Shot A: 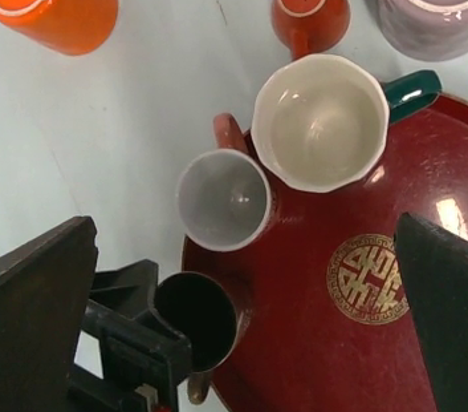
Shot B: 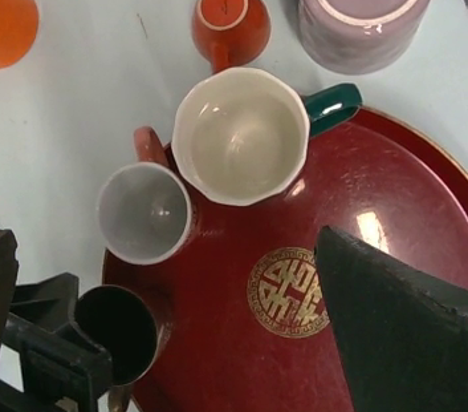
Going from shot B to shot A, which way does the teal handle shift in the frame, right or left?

Right

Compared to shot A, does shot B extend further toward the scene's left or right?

Right

